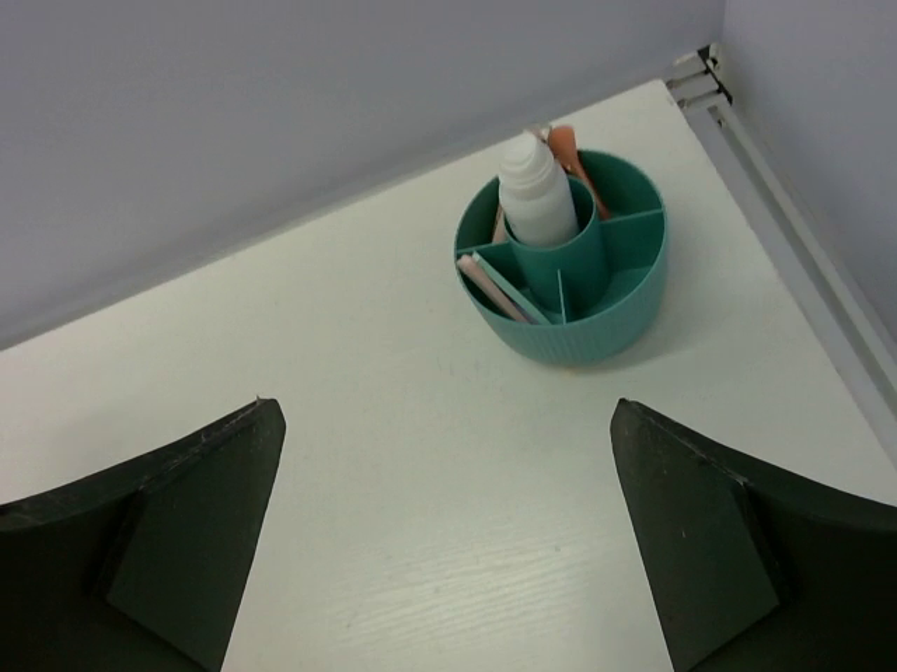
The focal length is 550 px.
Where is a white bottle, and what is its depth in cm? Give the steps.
Pixel: (536, 189)
Edges: (499, 201), (568, 182)
Span in pixels = √((568 - 499)² + (201 - 182)²) = 72 px
Physical span ≈ 4.2 cm
Depth = focal length × physical span / span in pixels = 550 × 4.2 / 72 = 32.1 cm
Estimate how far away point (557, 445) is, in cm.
41.2
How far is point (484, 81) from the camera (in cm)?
53.8
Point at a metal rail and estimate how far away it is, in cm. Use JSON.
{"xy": [785, 226], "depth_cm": 44.3}
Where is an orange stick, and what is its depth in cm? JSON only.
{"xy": [568, 147], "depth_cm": 39.9}
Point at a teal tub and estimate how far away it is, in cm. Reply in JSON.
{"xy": [603, 315], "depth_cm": 34.6}
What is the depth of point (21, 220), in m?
0.589
